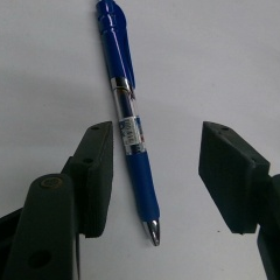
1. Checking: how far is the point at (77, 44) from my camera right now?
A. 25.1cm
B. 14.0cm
B
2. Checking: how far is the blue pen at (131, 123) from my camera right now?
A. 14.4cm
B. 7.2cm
A
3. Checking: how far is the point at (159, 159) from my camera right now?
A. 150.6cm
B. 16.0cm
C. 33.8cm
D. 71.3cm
B
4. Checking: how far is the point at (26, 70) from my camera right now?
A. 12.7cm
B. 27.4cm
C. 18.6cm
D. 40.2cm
A
